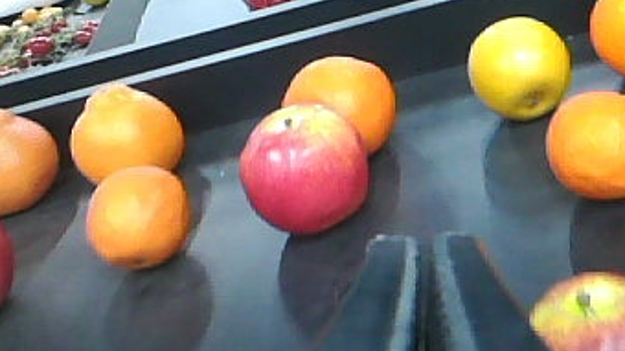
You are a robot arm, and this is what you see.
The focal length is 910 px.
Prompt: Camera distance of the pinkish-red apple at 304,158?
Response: roughly 23.6 inches

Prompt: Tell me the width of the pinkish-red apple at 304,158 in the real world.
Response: roughly 3.4 inches

